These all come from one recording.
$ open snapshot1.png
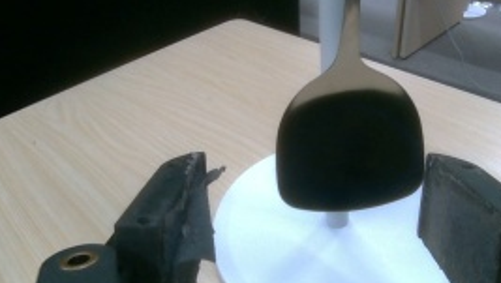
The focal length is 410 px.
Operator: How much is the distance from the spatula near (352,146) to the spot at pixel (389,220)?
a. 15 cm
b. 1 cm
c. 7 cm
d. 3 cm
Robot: a.
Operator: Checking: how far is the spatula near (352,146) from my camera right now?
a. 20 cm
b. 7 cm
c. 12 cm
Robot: a.
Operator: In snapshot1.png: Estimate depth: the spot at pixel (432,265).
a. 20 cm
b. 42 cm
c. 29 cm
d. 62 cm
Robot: c.
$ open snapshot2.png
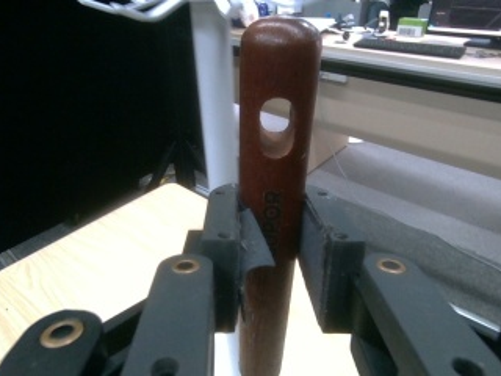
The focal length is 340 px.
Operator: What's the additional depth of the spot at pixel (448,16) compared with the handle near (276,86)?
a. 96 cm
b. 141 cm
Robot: b.
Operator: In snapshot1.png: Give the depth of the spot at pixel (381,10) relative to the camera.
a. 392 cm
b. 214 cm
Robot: b.
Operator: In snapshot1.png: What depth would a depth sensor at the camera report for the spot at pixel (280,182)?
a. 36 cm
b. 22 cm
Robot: b.
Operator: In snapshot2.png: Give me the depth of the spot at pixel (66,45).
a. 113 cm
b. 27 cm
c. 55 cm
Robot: a.
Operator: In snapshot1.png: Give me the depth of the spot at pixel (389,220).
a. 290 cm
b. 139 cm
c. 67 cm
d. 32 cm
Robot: d.
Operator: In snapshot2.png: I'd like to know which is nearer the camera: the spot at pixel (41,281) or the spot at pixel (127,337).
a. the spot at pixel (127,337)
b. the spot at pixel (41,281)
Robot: a.
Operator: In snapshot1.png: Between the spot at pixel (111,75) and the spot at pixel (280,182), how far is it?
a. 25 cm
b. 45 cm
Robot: b.
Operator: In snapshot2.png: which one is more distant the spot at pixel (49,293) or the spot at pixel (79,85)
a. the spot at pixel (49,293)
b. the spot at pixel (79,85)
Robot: b.
